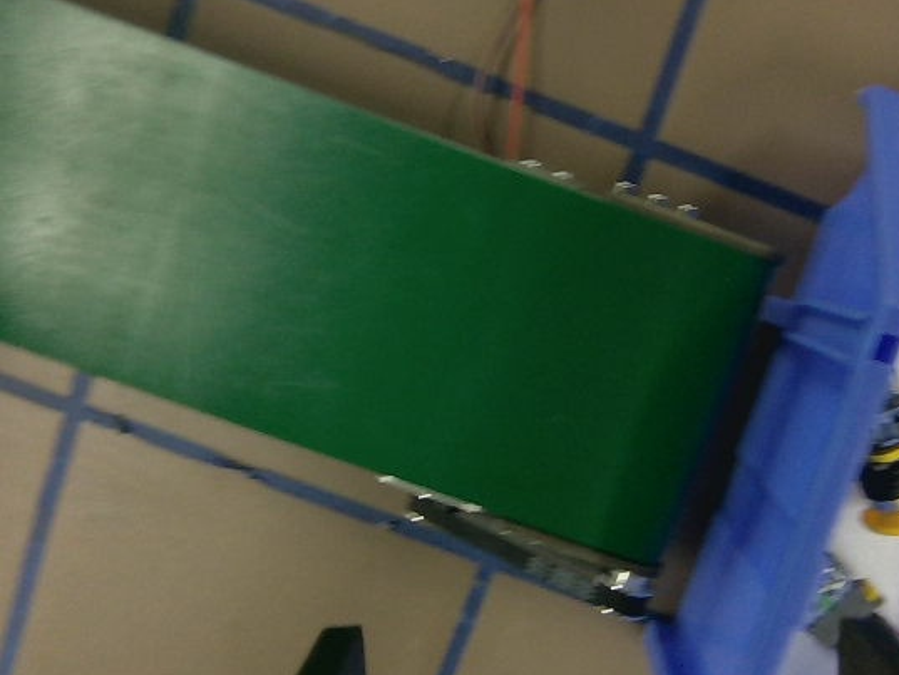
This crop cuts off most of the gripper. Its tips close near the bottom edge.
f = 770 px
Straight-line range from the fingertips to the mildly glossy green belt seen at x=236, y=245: 0.25 metres.
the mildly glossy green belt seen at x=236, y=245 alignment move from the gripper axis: Left 0.14 metres and up 0.09 metres.
